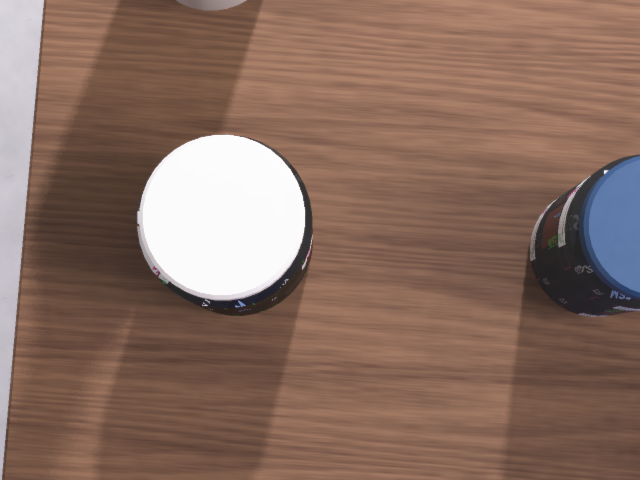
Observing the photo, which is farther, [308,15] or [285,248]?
[308,15]

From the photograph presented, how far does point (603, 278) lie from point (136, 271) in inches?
10.75

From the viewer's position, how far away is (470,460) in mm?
740

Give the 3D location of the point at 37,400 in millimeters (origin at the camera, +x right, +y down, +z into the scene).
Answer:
(-159, 90, 743)

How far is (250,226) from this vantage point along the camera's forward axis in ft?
2.04

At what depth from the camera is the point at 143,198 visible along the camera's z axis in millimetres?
625

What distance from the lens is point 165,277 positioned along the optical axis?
62.2 cm

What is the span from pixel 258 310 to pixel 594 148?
215 millimetres

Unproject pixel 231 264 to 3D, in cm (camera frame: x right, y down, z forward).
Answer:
(-4.2, 1.2, 62.1)

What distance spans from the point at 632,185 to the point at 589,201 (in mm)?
21

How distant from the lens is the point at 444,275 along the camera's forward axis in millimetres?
750

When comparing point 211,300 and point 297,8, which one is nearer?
point 211,300

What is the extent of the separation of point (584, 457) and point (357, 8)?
0.939ft

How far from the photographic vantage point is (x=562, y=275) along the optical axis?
67.2cm

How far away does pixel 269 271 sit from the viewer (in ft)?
2.04

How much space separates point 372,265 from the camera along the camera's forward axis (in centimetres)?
75.0

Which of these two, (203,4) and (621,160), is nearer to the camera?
(621,160)
